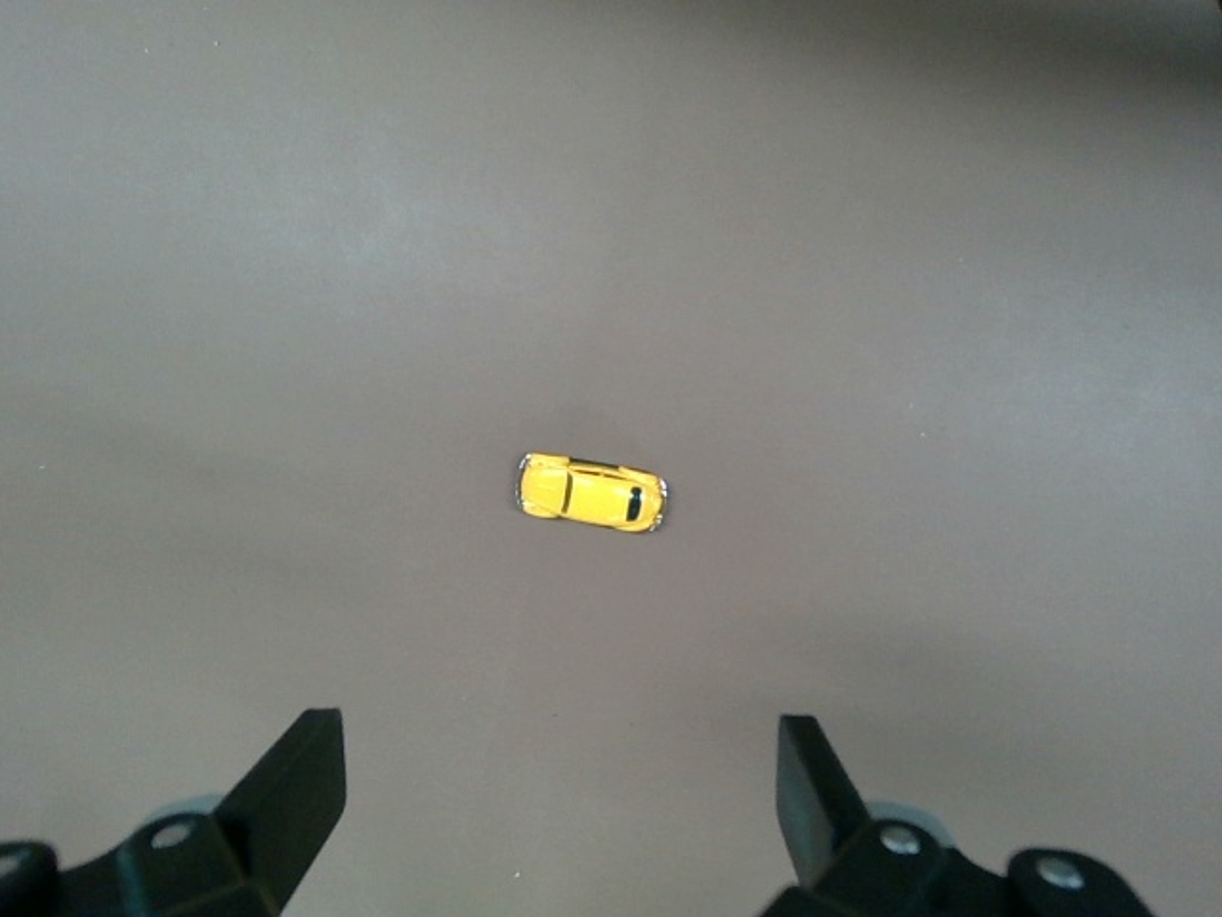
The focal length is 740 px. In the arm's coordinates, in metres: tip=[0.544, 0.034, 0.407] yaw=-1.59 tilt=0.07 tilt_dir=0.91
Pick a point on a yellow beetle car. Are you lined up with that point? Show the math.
Yellow beetle car: at (621, 497)
Going straight down, the gripper lands at: (626, 506)
Offset right in the image ≈ -0.003 m
Offset up in the image ≈ 0.006 m
Image right, in the arm's axes = (cos(yaw), sin(yaw)) = (cos(-1.59), sin(-1.59)) = (-0.019, -1.000)
Image up, in the arm's axes = (-sin(yaw), cos(yaw)) = (1.000, -0.019)
Move = offset right * image right + offset up * image up = -0.003 * (-0.019, -1.000) + 0.006 * (1.000, -0.019) = (0.006, 0.003) m
New position = tip + move = (0.544, 0.034) + (0.006, 0.003) = (0.550, 0.037) m
Length of the move = sqrt(0.006^2 + 0.003^2) = 0.007 m
Lined up (within 0.02 m)? 0.007 < 0.02, so yes
